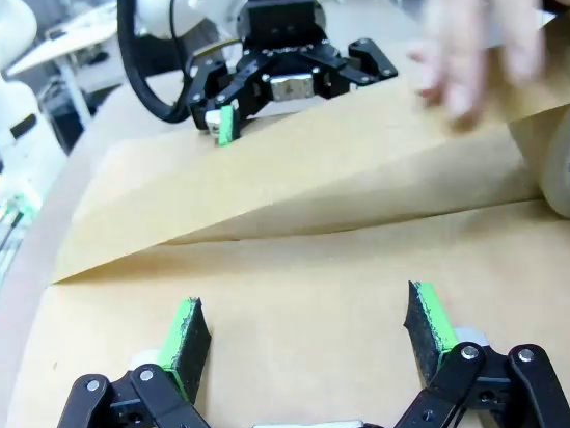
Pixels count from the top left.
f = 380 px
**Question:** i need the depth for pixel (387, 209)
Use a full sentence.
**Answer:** Along the camera's viewing axis, pixel (387, 209) is 7.5 inches out.

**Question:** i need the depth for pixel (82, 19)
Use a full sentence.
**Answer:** Along the camera's viewing axis, pixel (82, 19) is 67.2 inches out.

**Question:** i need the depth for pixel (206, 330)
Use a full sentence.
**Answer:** Along the camera's viewing axis, pixel (206, 330) is 5.7 inches out.

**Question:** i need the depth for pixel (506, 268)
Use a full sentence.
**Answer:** Along the camera's viewing axis, pixel (506, 268) is 6.0 inches out.

